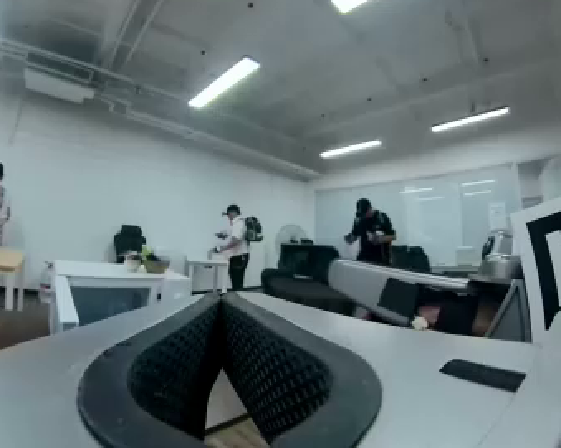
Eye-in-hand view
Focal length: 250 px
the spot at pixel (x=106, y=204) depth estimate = 3.33 m
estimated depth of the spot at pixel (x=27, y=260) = 2.47 m
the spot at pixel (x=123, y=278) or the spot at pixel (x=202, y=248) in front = the spot at pixel (x=123, y=278)
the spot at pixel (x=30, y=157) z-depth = 2.38 m
